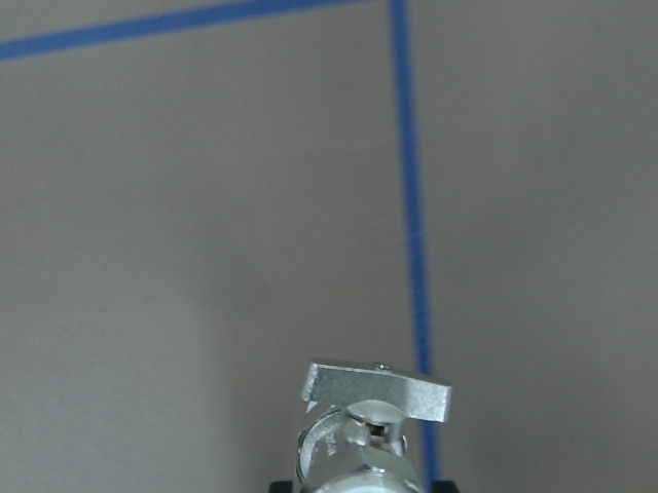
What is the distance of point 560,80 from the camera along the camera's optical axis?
26.8cm

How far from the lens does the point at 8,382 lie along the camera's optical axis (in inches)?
12.65

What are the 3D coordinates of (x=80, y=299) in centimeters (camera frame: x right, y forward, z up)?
(-16.0, 30.7, -3.3)

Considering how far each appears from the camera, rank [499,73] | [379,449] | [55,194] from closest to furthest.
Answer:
[379,449]
[499,73]
[55,194]

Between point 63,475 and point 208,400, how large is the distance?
0.122m

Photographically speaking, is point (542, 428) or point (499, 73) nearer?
point (499, 73)

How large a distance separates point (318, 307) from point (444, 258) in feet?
0.275

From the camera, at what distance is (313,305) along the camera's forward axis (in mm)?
300

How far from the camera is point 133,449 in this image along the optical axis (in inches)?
12.79

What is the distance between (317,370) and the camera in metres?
0.177

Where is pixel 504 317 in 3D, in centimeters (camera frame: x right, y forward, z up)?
(10.8, 29.4, -4.3)

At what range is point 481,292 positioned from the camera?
292 millimetres

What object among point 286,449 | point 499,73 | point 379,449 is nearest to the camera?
point 379,449

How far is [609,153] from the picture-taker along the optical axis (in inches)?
10.79

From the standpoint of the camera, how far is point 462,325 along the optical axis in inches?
11.68

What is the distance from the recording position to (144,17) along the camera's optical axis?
0.273 m

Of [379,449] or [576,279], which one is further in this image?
[576,279]

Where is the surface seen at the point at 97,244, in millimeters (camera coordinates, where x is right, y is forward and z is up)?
(-146, 300, 2)

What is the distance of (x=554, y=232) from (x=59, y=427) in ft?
1.141

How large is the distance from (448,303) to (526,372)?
67mm

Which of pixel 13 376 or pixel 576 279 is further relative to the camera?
pixel 13 376

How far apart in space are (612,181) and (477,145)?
0.081 metres

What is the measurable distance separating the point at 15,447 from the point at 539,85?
1.353ft
